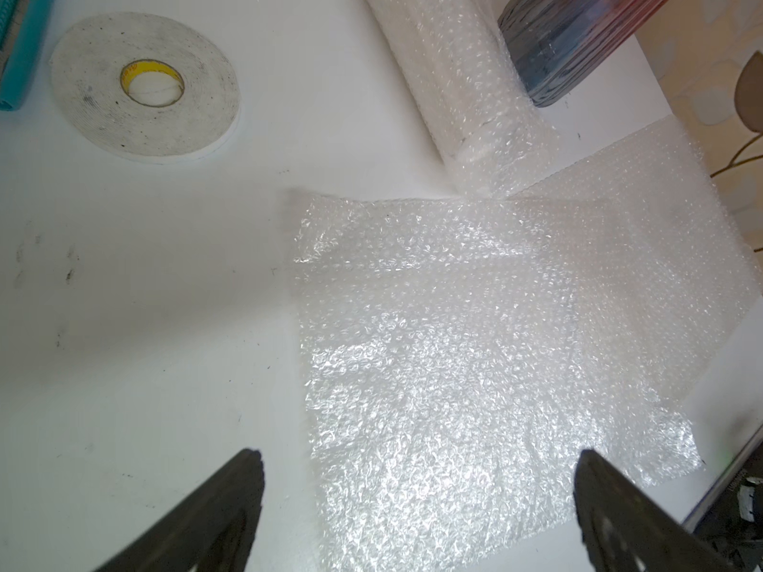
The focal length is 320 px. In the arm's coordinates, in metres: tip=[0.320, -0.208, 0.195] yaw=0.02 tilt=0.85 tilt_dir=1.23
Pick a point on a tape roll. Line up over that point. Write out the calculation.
Tape roll: at (144, 86)
Where the gripper would land: (337, 419)
Error right in the picture ≈ -0.171 m
Error up in the picture ≈ 0.241 m
Picture right, in the arm's axes = (cos(yaw), sin(yaw)) = (cos(0.02), sin(0.02)) = (1.000, 0.020)
Picture up, in the arm's axes = (-sin(yaw), cos(yaw)) = (-0.020, 1.000)
Move = error right × picture right + error up × picture up = -0.171 × (1.000, 0.020) + 0.241 × (-0.020, 1.000) = (-0.176, 0.238) m
New position = tip + move = (0.320, -0.208) + (-0.176, 0.238) = (0.144, 0.030) m
Length of the move = √((-0.176)² + 0.238²) = 0.296 m
Lined up before moving (within 0.02 m)? 0.296 ≥ 0.02, so no
